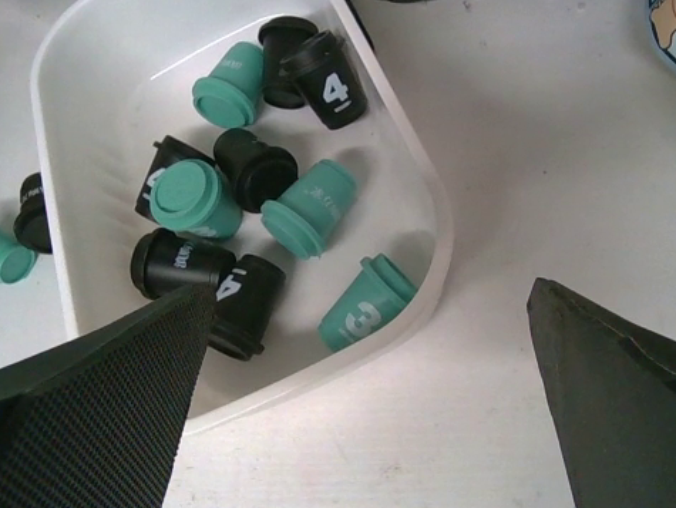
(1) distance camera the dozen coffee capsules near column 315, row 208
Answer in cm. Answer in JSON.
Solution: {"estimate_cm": 25.9}
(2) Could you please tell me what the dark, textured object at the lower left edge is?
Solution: It is one of the gripper's fingers.
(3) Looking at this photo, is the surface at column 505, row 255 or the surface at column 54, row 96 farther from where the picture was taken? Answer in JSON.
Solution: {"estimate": "surface at column 54, row 96"}
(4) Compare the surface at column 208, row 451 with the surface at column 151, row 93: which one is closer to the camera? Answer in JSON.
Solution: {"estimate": "surface at column 208, row 451"}
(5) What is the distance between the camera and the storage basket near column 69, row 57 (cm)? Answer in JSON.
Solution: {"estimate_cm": 31.1}
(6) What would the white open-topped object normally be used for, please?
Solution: It is normally used for holding and storing small items together.
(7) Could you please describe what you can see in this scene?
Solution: A white container with rounded corners sits on a pale surface and holds a jumble of small black and green cup-shaped items, some marked with white numbers. A couple more of these items lie outside it on the left. Dark gripper fingers reach in from the lower left and right.
